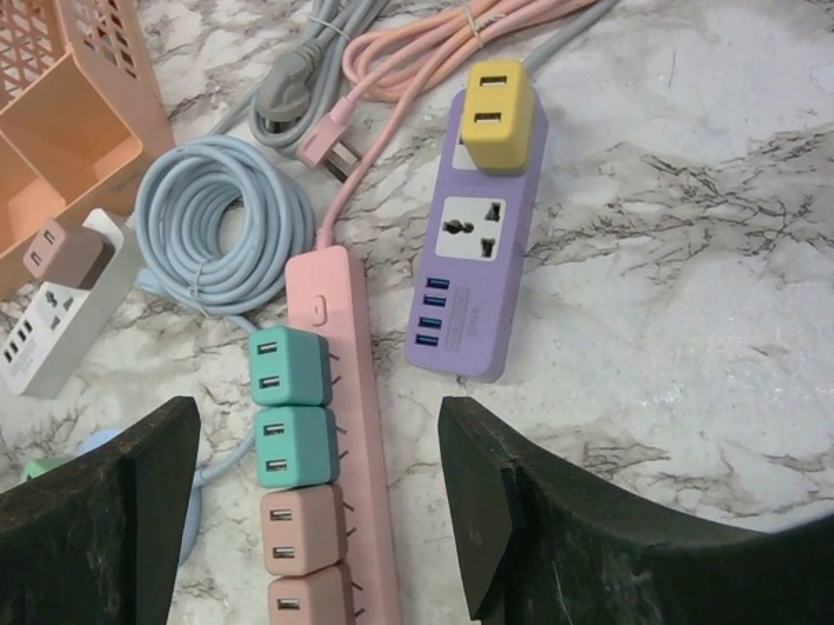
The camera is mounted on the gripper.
If the purple power strip @ (x=483, y=203) should be pushed away from the pink power strip @ (x=324, y=272), do the fingers go on its left or right side in the camera image?

Left

Someone told to hand over the right one of the pink power strip @ (x=324, y=272) and the purple power strip @ (x=483, y=203), as seen in this photo, gives the pink power strip @ (x=324, y=272). Was that wrong?

Yes

A gripper heading camera-right to come level with the yellow plug halts here. Which error is this, overshot or stopped short?

Stopped short

If the camera image were accidentally flipped horizontally once, which side of the gripper would the yellow plug be on, right or left?

Left

